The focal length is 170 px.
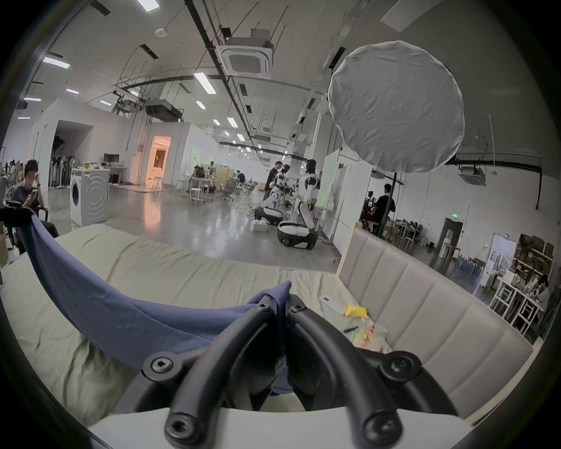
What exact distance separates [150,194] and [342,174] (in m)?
5.841

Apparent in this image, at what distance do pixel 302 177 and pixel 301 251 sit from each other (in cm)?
124.4

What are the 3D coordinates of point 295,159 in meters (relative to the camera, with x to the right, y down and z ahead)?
(0.666, -2.819, 6.963)

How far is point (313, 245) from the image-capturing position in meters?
2.880

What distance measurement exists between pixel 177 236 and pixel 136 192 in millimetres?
4023

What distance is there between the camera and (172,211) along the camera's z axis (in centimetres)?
347.0

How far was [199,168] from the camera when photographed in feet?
18.323

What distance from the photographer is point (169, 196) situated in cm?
478.8

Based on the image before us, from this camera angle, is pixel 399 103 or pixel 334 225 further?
pixel 334 225

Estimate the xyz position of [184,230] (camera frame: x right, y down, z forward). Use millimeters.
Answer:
(-1647, 103, 2589)

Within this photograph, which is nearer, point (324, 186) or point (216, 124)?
point (324, 186)

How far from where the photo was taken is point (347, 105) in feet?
2.597

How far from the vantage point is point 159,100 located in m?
4.034

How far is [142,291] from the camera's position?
0.492 meters

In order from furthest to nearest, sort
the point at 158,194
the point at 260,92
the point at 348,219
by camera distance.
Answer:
1. the point at 260,92
2. the point at 158,194
3. the point at 348,219

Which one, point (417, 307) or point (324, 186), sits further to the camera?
point (324, 186)

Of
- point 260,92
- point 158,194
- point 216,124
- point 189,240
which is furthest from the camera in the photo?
point 216,124

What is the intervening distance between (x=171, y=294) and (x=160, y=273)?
163 millimetres

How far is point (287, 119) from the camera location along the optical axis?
6679 mm

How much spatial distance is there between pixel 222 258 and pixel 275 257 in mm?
750

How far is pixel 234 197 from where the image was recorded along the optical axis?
6610 millimetres

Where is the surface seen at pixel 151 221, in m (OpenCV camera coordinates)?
(-2.408, -0.054, 2.541)

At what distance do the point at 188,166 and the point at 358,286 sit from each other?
7.264 m
